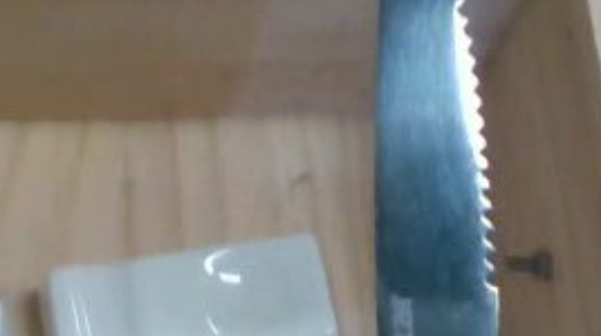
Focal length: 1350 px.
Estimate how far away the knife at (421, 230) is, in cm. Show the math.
Real size: about 1.4 cm
Edges: (375, 232), (489, 229)
Size in the image = sqrt((489 - 375)^2 + (232 - 229)^2) = 114 px
Distance from the camera = focal length * real size / size in the image = 1350 * 1.4 / 114 = 16.6 cm
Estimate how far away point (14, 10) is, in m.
0.34
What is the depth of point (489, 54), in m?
0.36
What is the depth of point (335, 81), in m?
0.38
